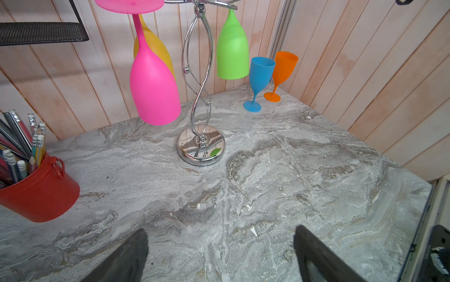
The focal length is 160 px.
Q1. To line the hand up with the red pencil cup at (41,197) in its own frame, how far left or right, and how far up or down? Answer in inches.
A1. Move the gripper 12.5in left and 4.5in down.

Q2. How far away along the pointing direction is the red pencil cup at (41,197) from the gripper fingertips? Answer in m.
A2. Estimated 0.156m.

